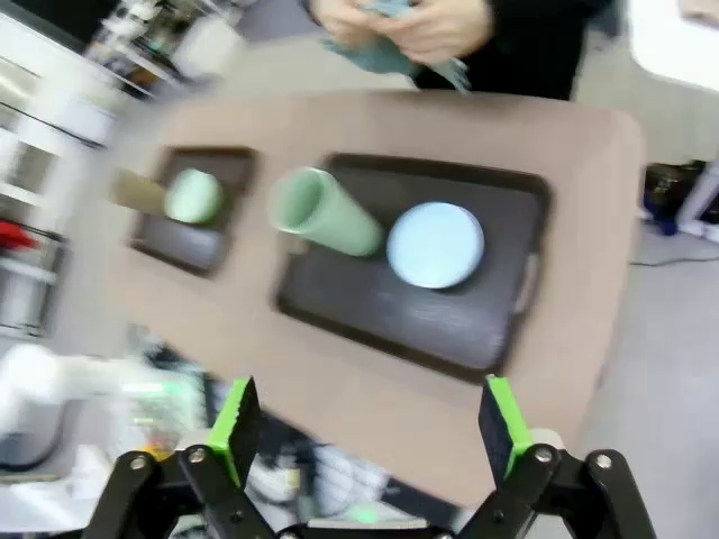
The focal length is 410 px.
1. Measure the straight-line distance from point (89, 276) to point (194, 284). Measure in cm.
282.3cm.
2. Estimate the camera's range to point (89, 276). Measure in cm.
286.0cm.
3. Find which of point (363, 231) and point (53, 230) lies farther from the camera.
Point (53, 230).
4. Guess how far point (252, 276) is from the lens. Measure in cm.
73.2cm.
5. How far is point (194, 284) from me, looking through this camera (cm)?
80.6cm.
